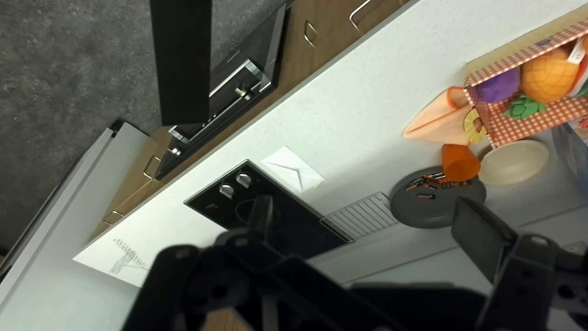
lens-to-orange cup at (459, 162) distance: 30.3 inches
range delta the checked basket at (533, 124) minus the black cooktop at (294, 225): -18.2 inches
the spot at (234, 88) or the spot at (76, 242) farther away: The spot at (76, 242)
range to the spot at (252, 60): 41.0 inches
